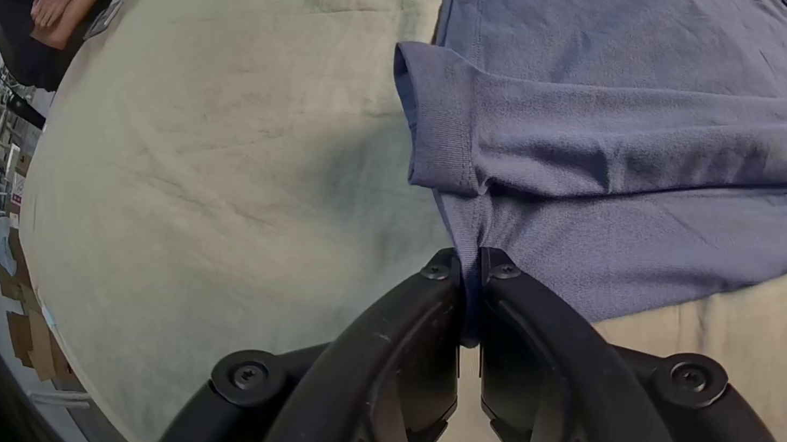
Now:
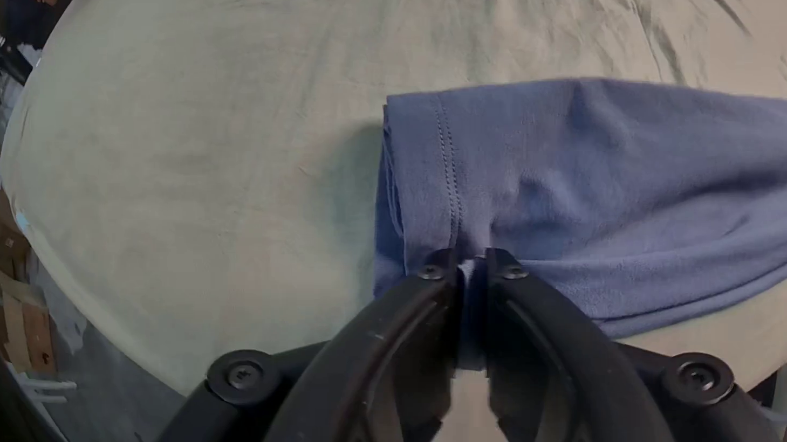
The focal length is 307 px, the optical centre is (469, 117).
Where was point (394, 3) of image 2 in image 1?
[317, 237]
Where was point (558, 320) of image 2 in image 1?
on the gripper
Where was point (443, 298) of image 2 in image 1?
on the gripper
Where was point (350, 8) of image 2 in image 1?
[271, 236]
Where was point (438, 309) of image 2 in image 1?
on the gripper
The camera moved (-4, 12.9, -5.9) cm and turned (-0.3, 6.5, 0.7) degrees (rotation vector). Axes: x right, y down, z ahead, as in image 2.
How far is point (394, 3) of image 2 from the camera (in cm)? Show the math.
Same point in image 1: (317, 237)
Lens distortion: too large to triangulate
Depth by eye: about 17.9 cm
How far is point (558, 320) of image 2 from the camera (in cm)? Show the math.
Same point in image 1: it moves with the camera, so can't triangulate
Depth by eye: about 6.0 cm
